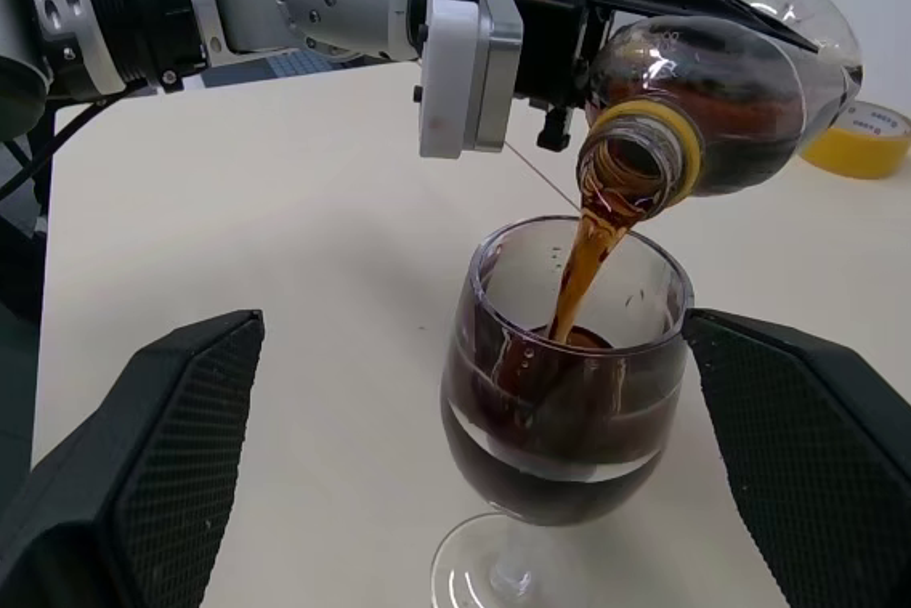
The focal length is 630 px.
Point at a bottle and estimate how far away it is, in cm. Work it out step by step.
Position in the image: (682, 137)
Edges: (589, 84), (789, 155)
Apparent size = sqrt((789 - 589)^2 + (155 - 84)^2) = 212 px
True size: about 5.1 cm
Depth = focal length * true size / apparent size = 630 * 5.1 / 212 = 15.2 cm
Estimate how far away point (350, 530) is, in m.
0.266
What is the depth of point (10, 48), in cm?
21.9
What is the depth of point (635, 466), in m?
0.172
